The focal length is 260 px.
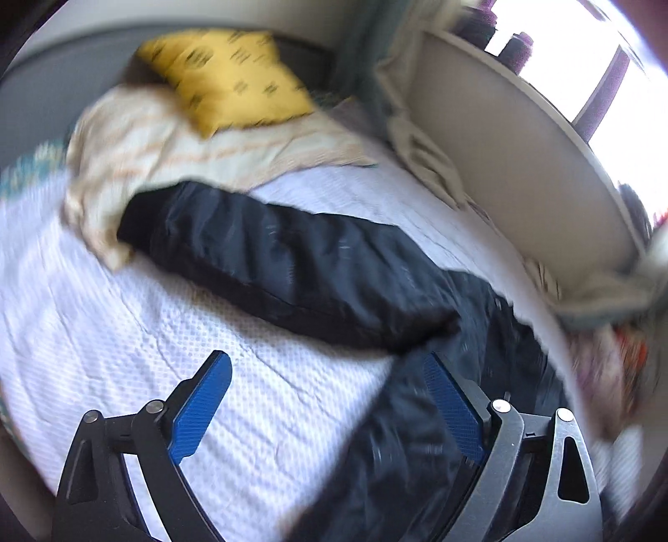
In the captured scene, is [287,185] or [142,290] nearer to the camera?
[142,290]

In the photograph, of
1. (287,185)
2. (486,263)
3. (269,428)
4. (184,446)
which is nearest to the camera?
(184,446)

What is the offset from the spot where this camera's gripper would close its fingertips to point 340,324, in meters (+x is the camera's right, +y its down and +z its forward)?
(0.014, 0.007, 0.122)

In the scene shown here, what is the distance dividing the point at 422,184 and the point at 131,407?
0.81 metres

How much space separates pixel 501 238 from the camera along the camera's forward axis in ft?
2.69

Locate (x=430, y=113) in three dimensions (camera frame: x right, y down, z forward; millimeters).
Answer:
(377, -614, 730)

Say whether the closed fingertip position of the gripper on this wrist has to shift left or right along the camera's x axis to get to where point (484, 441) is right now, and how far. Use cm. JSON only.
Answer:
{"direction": "right", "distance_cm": 4.9}

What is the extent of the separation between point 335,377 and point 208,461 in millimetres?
149

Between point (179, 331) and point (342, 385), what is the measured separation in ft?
0.55

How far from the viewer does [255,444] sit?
0.580 feet

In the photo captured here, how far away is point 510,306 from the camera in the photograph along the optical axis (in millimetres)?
464

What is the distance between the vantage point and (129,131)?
0.807ft

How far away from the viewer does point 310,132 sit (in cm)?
51.0

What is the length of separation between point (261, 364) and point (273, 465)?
95 mm

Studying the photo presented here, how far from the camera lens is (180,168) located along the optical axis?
0.29 m

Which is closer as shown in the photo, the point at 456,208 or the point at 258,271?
the point at 258,271

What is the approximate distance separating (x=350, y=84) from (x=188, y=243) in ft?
3.10

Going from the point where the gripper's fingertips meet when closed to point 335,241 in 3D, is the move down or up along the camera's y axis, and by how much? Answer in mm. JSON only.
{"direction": "up", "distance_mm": 82}

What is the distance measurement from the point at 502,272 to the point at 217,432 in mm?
785

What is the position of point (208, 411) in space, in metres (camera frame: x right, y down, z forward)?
(-0.045, 0.049, 0.083)

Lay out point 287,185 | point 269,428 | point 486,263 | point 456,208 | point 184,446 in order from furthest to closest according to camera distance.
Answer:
point 456,208 → point 486,263 → point 287,185 → point 269,428 → point 184,446

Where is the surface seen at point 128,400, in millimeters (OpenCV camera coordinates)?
(-162, 96, 147)

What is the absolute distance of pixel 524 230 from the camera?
0.77 meters

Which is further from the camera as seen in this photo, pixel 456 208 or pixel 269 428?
pixel 456 208

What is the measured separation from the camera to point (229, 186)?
13.26 inches

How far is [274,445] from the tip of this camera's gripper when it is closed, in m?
0.12

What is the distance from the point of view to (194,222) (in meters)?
0.23
